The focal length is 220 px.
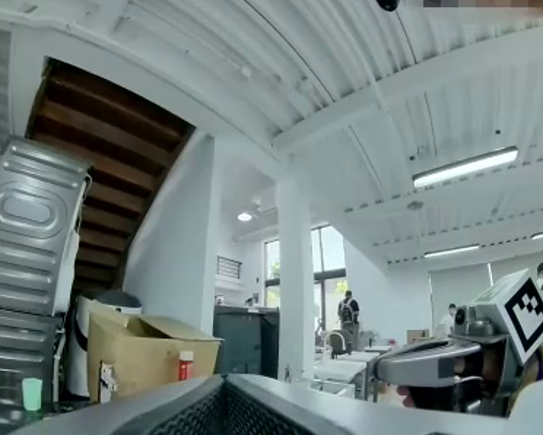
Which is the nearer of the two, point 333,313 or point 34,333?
point 34,333

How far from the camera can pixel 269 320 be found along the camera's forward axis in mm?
1937

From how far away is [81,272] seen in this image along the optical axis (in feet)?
6.159

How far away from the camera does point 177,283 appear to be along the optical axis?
1454 mm

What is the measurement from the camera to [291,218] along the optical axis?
217.1 centimetres

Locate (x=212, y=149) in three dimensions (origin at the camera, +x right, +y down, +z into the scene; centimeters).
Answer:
(-46.3, -57.1, 178.6)

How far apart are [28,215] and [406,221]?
4.869 m

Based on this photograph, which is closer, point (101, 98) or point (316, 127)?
point (101, 98)

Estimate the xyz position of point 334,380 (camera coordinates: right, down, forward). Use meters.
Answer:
(0.628, 1.359, 1.604)

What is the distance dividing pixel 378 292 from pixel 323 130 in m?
5.786

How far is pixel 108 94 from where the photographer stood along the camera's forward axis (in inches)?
52.76

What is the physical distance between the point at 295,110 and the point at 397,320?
6130 mm

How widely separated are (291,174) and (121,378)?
85.31 inches

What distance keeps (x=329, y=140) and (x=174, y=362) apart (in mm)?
2352

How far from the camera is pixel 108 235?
1968mm

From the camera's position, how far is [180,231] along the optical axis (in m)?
1.679

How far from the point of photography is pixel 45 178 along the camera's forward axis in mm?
737

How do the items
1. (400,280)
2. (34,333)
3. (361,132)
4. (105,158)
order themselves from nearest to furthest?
(34,333), (105,158), (361,132), (400,280)

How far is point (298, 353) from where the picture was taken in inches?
62.07

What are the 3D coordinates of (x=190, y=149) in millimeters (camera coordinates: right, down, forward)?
(-766, -698, 2100)

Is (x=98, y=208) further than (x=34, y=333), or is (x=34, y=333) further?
(x=98, y=208)

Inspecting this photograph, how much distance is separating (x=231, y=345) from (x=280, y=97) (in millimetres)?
2016

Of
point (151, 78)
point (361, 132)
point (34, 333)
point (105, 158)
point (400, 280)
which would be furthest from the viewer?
point (400, 280)
